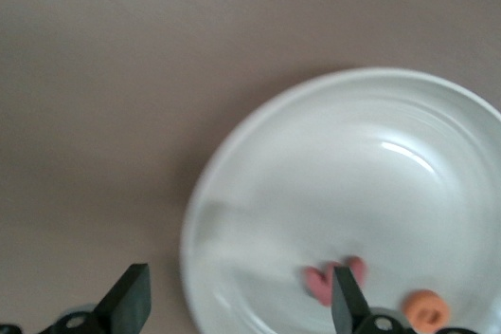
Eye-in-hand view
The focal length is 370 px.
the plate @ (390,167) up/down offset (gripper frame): 4.2 centimetres up
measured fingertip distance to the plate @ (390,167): 10.2 centimetres
